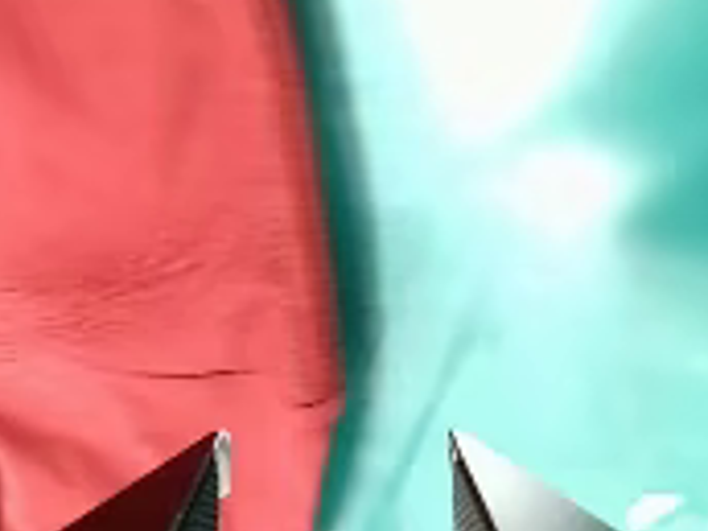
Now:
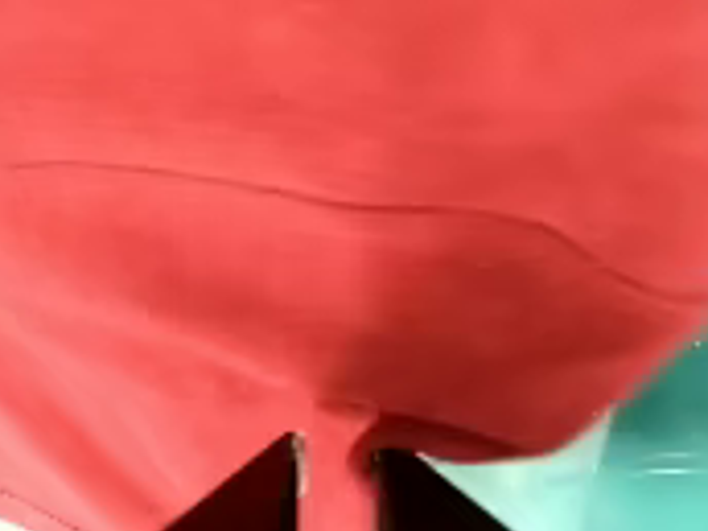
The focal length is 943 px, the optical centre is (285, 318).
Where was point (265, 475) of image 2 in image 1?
on the gripper
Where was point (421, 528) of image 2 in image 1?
on the gripper
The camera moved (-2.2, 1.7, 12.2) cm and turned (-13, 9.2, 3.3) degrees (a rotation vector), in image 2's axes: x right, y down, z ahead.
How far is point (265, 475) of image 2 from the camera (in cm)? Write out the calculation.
Same point in image 1: it moves with the camera, so can't triangulate
Depth by eye ≈ 14.4 cm
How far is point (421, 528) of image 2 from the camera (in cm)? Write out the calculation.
Same point in image 1: it moves with the camera, so can't triangulate
Depth by eye ≈ 12.8 cm
